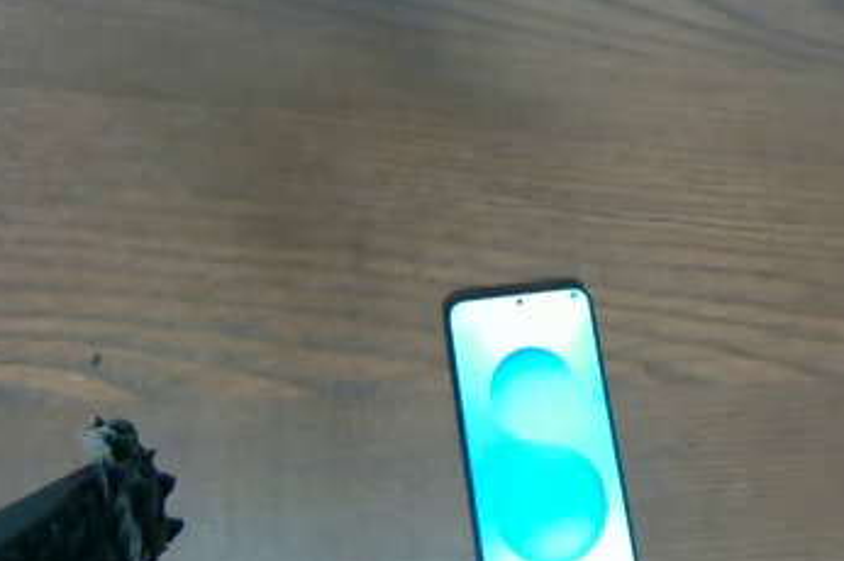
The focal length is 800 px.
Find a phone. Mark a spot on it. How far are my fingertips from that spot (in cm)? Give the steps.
Where the fingertips would meet: pixel (530, 515), depth: about 9.5 cm
Phone: pixel (535, 413), depth: about 38.0 cm
Ahead = object depth - fingertip depth = 38.0 - 9.5 = 28.5 cm
Right of the fingertips: about -0.1 cm
Down from the fingertips: about 5.2 cm
Straight-line distance = sqrt(ahead^2 + right^2 + down^2) = sqrt(28.5^2 + (-0.1)^2 + 5.2^2) = 29.0 cm
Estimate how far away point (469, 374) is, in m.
0.378
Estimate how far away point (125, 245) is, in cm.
35.8
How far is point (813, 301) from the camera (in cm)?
45.0
